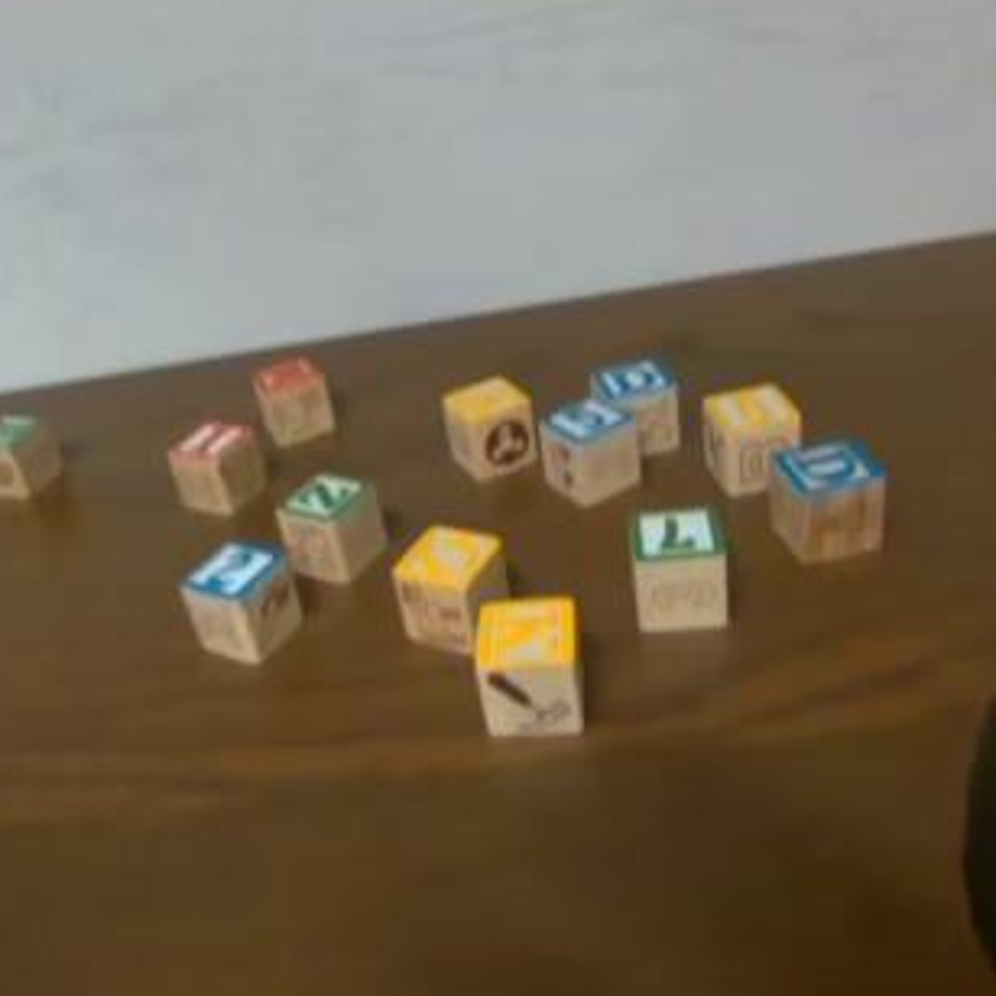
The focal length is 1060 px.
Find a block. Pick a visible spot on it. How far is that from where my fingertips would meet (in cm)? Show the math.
Where the fingertips would meet: at (415, 871), depth: about 9.5 cm
Block: at (238, 588), depth: about 37.3 cm
Forward = object depth - fingertip depth = 37.3 - 9.5 = 27.8 cm
Right of the fingertips: about -6.3 cm
Down from the fingertips: about 0.2 cm
Total distance = sqrt(forward^2 + right^2 + down^2) = sqrt(27.8^2 + (-6.3)^2 + 0.2^2) = 28.5 cm
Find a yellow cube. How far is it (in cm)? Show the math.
Pixel: (452, 569)
Edge pixels: (432, 642), (463, 533)
Size in pixels = sqrt((463 - 432)^2 + (642 - 533)^2) = 113 px
Physical size: about 4.0 cm
Distance = focal length * physical size / size in pixels = 1060 * 4.0 / 113 = 37.5 cm
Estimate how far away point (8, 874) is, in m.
0.32
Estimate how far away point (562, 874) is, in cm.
28.6
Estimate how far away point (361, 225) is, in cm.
59.2
